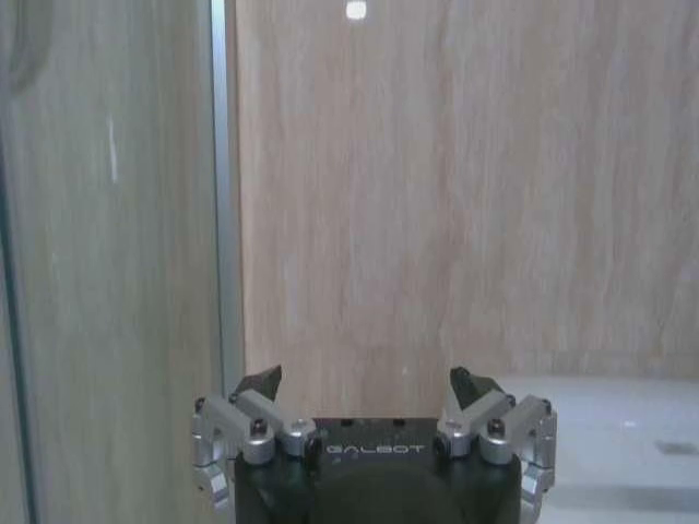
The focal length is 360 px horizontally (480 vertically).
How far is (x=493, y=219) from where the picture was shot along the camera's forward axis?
2.064 feet

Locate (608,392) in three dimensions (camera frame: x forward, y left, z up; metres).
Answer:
(0.525, -0.378, -0.139)

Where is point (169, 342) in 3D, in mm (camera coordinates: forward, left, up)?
(645, 340, -101)

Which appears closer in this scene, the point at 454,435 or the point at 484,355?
the point at 454,435

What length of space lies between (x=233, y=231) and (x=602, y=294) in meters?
0.673

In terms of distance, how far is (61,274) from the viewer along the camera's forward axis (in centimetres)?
67.2

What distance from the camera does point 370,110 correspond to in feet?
2.040

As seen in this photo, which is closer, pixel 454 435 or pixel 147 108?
pixel 454 435

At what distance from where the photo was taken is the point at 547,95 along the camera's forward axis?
60.3cm

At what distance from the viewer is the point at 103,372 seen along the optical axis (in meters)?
0.641

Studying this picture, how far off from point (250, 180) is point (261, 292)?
15.5 cm

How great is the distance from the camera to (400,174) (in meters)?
0.627

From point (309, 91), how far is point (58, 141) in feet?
1.555

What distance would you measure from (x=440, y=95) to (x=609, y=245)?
36.3 centimetres

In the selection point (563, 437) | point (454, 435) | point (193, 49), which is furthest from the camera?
point (193, 49)

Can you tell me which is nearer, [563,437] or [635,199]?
[563,437]

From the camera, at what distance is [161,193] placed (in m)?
0.620

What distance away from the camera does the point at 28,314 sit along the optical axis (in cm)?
67.6

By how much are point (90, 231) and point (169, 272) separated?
0.554 ft

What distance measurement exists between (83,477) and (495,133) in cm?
90.1

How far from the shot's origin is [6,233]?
25.46 inches

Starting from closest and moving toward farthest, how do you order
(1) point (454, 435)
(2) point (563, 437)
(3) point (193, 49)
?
(1) point (454, 435) < (2) point (563, 437) < (3) point (193, 49)

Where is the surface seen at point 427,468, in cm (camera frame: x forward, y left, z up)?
(12.1, -2.5, -5.2)
